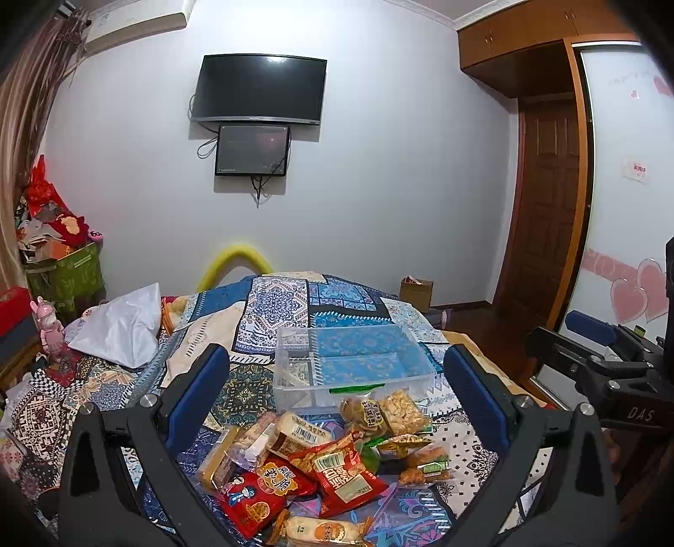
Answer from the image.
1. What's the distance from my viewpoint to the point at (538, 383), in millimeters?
984 mm, roughly.
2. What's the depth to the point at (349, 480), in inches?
8.1 in, roughly.
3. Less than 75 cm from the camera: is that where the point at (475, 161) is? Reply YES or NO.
NO.
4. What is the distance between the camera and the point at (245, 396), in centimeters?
It's roughly 39.2 cm from the lens.
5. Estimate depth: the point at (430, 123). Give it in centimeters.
Approximately 150.1 cm.
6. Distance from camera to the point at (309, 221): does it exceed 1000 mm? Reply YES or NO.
YES.
